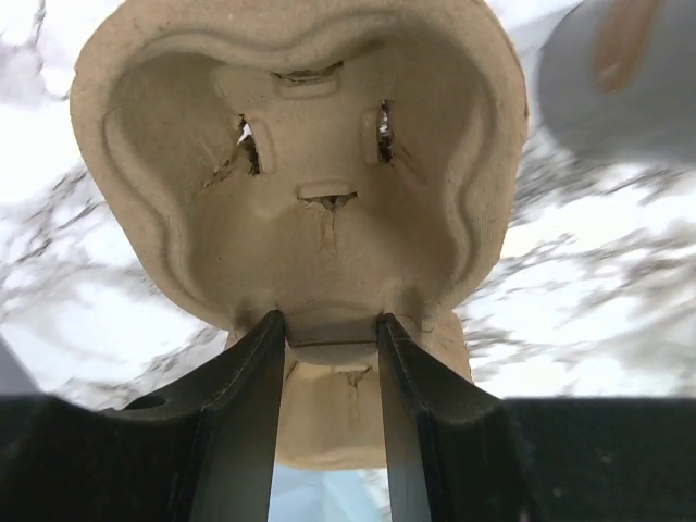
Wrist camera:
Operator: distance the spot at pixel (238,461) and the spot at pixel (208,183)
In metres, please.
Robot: Roughly 0.090 metres.
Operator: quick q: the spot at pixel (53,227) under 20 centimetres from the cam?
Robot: nope
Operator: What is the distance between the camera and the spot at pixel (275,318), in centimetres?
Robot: Roughly 13.5 centimetres.
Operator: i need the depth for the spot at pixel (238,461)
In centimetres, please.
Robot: I'd say 8.2 centimetres.
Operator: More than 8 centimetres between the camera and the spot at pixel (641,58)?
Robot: yep
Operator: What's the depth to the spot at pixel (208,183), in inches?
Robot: Depth: 5.5 inches.
